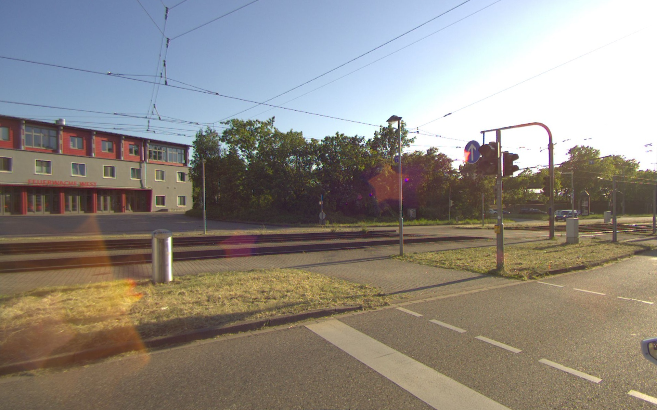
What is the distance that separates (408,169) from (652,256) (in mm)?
42805

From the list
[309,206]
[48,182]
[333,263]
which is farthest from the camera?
[48,182]

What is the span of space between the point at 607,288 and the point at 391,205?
45.9m

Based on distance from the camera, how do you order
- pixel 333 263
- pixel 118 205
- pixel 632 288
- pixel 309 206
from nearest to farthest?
1. pixel 632 288
2. pixel 333 263
3. pixel 309 206
4. pixel 118 205

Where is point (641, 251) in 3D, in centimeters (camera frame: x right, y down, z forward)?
(1156, 159, 1256)

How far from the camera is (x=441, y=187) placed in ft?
204

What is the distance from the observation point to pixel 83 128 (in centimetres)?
4961

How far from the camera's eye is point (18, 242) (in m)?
15.5

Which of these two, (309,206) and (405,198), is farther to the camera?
(405,198)

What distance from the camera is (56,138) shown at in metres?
46.9

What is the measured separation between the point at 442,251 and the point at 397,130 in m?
4.15

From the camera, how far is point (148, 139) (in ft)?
189

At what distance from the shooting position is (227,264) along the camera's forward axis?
8.70 metres

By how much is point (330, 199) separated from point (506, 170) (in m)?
34.0

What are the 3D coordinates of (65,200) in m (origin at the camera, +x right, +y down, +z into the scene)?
(-38.86, -1.04, 49.29)

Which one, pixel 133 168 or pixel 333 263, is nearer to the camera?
pixel 333 263

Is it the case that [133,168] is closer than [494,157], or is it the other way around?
[494,157]

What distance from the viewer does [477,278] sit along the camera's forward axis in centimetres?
732

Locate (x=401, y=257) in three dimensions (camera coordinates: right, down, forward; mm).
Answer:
(2151, 1452, 10266)

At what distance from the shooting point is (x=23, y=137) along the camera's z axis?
43.8 meters

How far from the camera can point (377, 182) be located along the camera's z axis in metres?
45.0

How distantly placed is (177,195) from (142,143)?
1032cm

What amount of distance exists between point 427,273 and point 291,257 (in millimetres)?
4229
